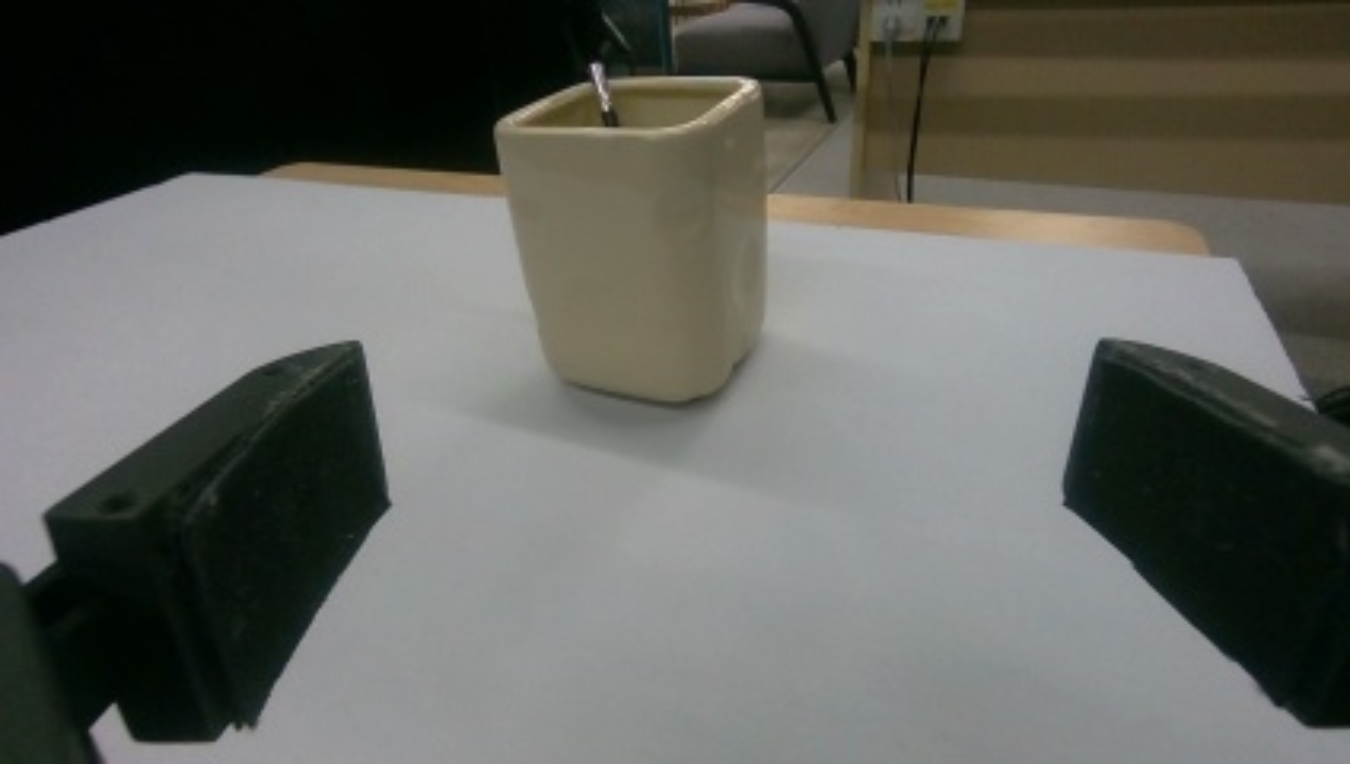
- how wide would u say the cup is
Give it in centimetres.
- It measures about 9.7 cm.
